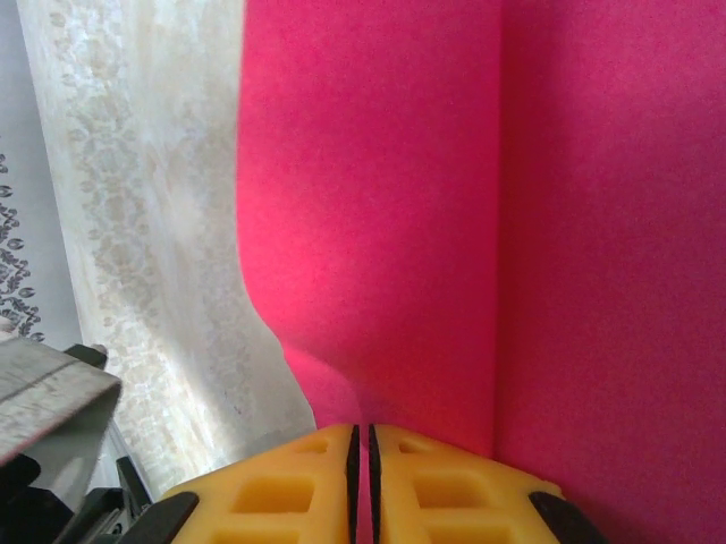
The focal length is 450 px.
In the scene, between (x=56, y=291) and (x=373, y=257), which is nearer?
(x=373, y=257)

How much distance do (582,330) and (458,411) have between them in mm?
30

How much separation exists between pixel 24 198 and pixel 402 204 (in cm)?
56.4

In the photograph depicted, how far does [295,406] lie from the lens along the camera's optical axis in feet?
0.42

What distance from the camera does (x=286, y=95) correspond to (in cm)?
10.4

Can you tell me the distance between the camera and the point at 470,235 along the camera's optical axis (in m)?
0.08

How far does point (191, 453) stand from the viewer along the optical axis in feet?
0.77

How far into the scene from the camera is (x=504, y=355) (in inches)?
3.02

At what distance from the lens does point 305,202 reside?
0.11 metres

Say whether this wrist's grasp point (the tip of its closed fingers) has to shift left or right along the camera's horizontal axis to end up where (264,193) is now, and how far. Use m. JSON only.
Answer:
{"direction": "left", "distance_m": 0.027}

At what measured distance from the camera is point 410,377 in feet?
0.30

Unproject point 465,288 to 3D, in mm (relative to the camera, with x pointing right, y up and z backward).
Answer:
(18, -2, -80)

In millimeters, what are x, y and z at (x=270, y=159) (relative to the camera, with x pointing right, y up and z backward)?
(-24, 30, -114)

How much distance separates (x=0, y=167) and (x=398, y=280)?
1.854 feet

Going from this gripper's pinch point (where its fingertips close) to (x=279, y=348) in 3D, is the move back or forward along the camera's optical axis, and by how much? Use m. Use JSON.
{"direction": "forward", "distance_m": 0.036}

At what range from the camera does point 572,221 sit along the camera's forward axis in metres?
0.06

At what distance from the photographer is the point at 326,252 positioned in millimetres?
104

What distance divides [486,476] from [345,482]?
22 mm

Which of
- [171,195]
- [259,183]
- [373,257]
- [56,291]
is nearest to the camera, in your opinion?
[373,257]

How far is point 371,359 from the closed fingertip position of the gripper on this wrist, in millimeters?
18

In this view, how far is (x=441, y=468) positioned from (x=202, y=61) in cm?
13.0

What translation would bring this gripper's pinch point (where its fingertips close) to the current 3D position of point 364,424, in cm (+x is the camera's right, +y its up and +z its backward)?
(0.0, 0.1, -1.1)

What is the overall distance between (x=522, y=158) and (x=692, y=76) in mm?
23

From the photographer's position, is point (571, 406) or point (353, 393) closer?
point (571, 406)

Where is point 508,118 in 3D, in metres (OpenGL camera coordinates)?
(0.022, 0.024, -0.068)

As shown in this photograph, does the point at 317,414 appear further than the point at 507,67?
Yes

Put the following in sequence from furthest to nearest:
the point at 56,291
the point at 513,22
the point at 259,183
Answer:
the point at 56,291 → the point at 259,183 → the point at 513,22
